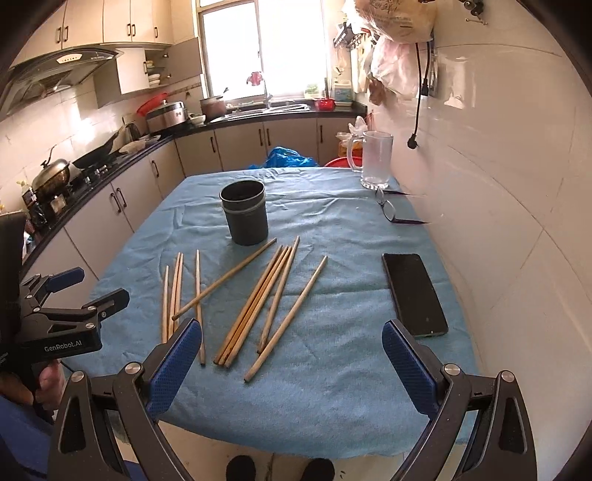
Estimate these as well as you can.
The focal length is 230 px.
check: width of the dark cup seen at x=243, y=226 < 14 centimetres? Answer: Yes
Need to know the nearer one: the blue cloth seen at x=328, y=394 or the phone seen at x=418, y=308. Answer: Pretty sure it's the blue cloth.
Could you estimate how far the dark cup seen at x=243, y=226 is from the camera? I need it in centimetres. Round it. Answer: 39 centimetres or so.
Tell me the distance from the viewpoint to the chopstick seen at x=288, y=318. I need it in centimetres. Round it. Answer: That's 30 centimetres.
